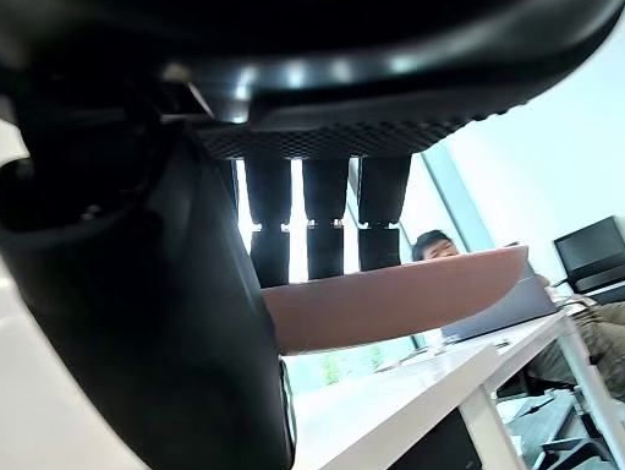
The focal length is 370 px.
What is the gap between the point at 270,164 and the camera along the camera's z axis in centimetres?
10.6

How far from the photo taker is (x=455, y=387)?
1.718 feet

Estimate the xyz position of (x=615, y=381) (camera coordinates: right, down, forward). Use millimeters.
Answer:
(886, 428, 1074)

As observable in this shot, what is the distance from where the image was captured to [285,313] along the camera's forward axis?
10.1cm

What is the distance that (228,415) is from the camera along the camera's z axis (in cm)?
6.8

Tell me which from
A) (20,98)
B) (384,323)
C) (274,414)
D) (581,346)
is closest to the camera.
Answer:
(20,98)

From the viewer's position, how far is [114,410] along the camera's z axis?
0.199 ft

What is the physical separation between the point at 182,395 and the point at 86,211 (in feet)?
0.11

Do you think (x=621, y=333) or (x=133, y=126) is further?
(x=621, y=333)

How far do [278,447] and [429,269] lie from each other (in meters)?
0.06

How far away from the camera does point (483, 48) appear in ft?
0.17

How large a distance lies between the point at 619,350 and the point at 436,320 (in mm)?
1350

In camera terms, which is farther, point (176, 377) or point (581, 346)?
point (581, 346)

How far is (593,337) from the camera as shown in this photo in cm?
115.6

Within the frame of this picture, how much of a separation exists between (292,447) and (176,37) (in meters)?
0.09

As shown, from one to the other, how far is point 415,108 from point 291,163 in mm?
54

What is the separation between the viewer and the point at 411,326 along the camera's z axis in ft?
0.34

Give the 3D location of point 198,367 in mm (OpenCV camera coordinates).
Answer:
(-20, 23, 62)

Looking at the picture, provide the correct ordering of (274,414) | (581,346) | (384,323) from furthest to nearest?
(581,346) → (384,323) → (274,414)

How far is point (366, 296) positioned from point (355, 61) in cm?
6.5

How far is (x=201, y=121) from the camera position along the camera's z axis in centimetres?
6.4

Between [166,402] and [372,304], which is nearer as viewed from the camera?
[166,402]

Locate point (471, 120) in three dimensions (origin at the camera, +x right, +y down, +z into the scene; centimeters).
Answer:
(2.7, -2.0, 6.7)
